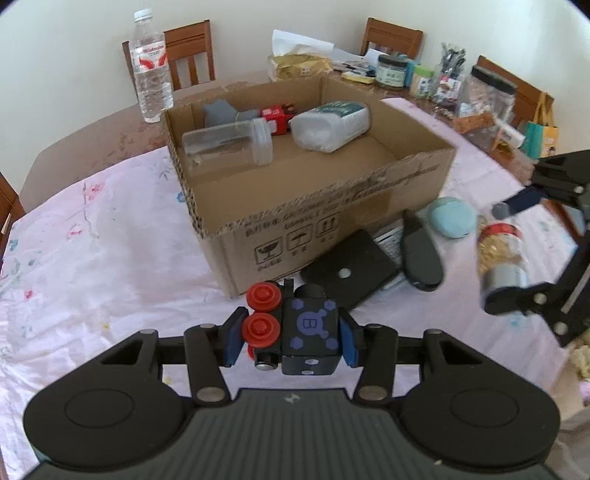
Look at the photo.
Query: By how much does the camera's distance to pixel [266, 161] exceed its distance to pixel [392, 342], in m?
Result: 0.191
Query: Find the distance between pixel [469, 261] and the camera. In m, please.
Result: 0.233
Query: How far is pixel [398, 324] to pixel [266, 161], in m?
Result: 0.202
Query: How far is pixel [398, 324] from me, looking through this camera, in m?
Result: 0.196
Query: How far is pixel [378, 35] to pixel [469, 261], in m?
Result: 1.491
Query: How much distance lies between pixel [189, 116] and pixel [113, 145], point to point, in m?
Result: 0.191
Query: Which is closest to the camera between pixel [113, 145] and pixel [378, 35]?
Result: pixel [113, 145]
